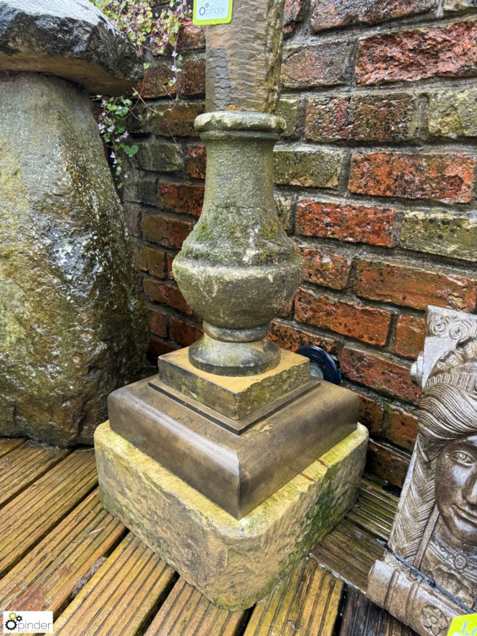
Question: Give the true size of the weathered brick at (361, 118) along its longest axis. Report lengths in centimeters. Number only.
Answer: 20.8

